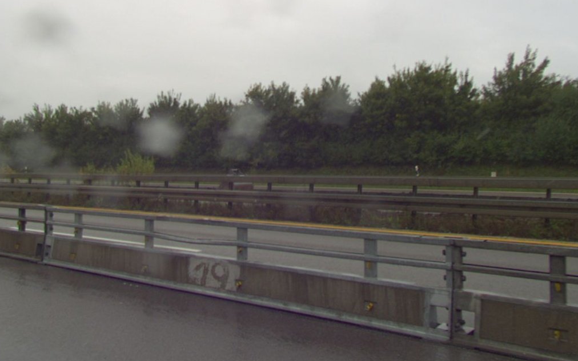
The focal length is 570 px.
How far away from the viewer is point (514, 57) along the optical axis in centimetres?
3734

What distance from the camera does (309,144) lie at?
4483 centimetres

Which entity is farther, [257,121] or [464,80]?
[257,121]

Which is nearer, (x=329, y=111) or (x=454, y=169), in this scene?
(x=454, y=169)

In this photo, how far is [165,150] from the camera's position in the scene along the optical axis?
52729 mm

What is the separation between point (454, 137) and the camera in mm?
38077

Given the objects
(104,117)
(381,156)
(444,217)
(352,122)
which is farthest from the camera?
(104,117)

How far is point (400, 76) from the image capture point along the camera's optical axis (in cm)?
4091

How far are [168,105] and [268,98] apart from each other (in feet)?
35.7

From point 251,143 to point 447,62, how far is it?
16.5m

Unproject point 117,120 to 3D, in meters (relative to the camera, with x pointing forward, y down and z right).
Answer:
(56.38, -5.92, -17.52)

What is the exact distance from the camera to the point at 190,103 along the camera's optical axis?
53.1 meters

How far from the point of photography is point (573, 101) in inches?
1389

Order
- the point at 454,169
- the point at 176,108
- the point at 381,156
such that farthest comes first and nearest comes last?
the point at 176,108 → the point at 381,156 → the point at 454,169

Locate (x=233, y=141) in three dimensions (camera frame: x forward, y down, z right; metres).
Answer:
(48.83, -3.28, -4.82)

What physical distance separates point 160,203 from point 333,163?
2573 centimetres

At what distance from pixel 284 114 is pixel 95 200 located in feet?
89.0

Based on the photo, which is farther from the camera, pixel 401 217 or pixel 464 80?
pixel 464 80

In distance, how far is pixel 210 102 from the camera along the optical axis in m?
51.7

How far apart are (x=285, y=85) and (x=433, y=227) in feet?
116

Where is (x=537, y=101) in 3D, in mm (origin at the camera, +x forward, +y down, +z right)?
(36077, -4676, 14629)

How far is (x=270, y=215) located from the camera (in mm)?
15238

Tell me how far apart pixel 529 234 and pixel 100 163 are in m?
51.7
